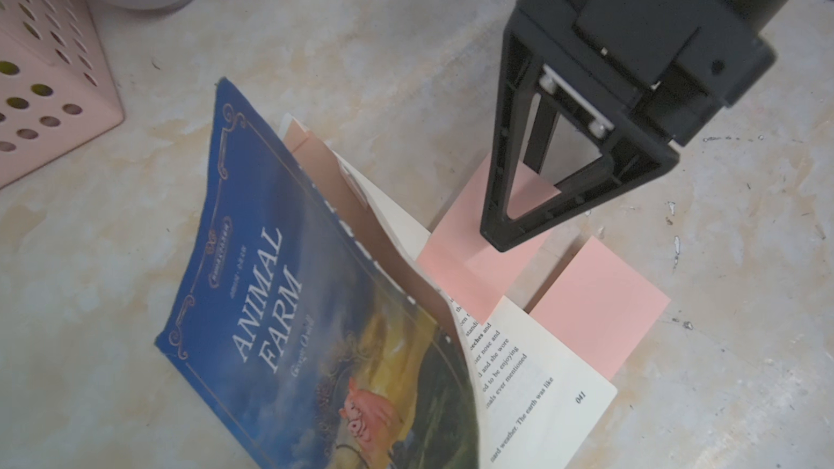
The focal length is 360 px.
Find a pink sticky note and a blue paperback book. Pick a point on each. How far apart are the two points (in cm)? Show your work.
Pink sticky note: pixel (600, 307), depth ≈ 18.3 cm
Blue paperback book: pixel (327, 371), depth ≈ 18.6 cm
Offset in the image plane ≈ 14.3 cm
Depth offset = 18.6 - 18.3 = 0.3 cm
Total distance = sqrt(offset in the image plane^2 + depth offset^2) = sqrt(14.3^2 + 0.3^2) = 14.3 cm
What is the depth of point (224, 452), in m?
0.18
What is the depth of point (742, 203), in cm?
19.5
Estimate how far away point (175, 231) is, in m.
0.22
